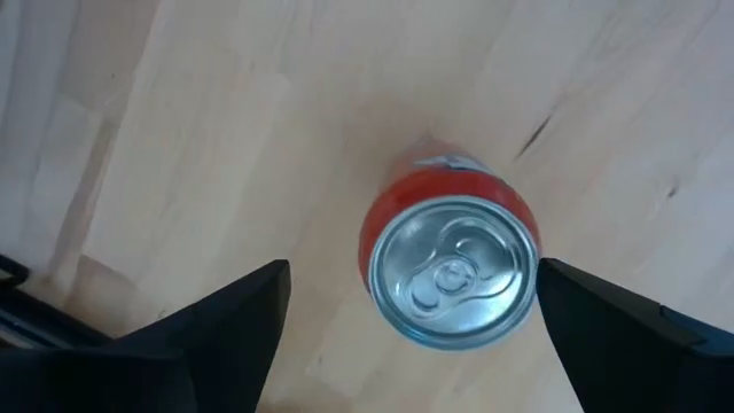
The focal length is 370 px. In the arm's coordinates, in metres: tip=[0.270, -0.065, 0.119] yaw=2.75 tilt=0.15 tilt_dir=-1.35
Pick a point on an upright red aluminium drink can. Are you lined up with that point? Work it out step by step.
Upright red aluminium drink can: at (451, 269)
Going straight down, the gripper lands at: (404, 264)
Gap right in the image ≈ 0.015 m
Gap up in the image ≈ -0.002 m
Image right, in the arm's axes = (cos(yaw), sin(yaw)) = (cos(2.75), sin(2.75)) = (-0.924, 0.382)
Image up, in the arm's axes = (-sin(yaw), cos(yaw)) = (-0.382, -0.924)
Move = gap right × image right + gap up × image up = 0.015 × (-0.924, 0.382) + (-0.002) × (-0.382, -0.924) = (-0.013, 0.008) m
New position = tip + move = (0.270, -0.065) + (-0.013, 0.008) = (0.257, -0.057) m
Distance to move = √((-0.013)² + 0.008²) = 0.015 m
Lined up (within 0.02 m)? 0.015 < 0.02, so yes
